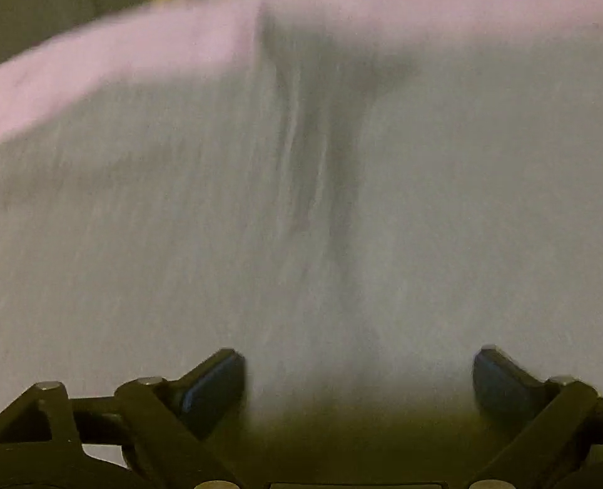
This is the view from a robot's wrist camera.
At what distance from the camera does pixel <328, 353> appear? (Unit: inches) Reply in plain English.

Pixel <328, 353> lies at roughly 5.6 inches from the camera.

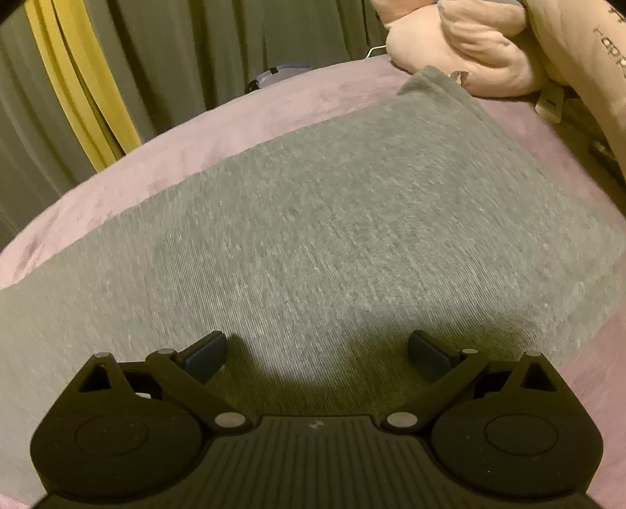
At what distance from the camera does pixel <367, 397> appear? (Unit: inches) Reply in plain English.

Pixel <367, 397> lies at roughly 5.0 inches from the camera.

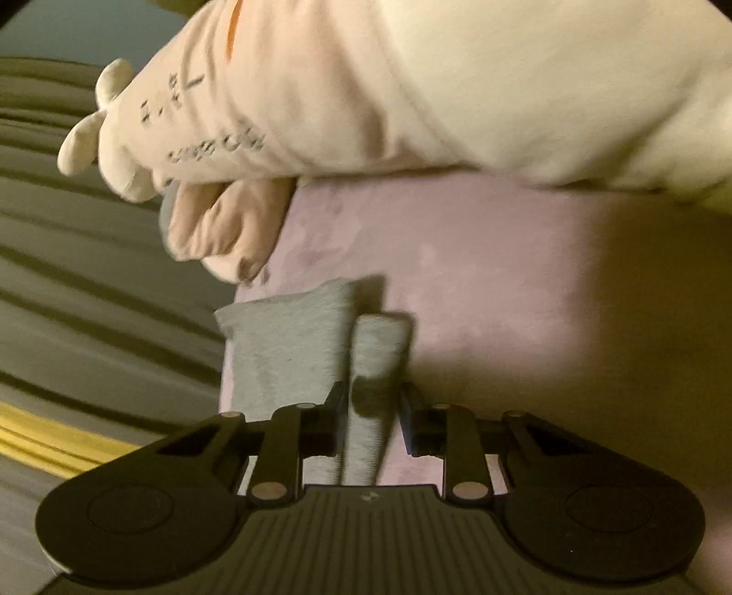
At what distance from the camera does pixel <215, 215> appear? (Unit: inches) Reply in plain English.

Pixel <215, 215> lies at roughly 12.2 inches from the camera.

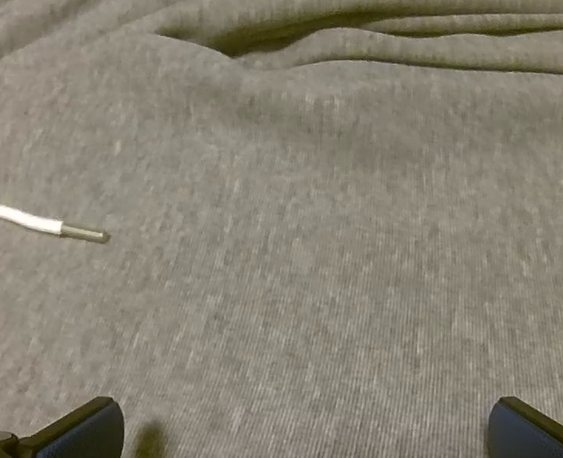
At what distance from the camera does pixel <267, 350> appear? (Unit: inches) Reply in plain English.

Pixel <267, 350> lies at roughly 7.3 inches from the camera.

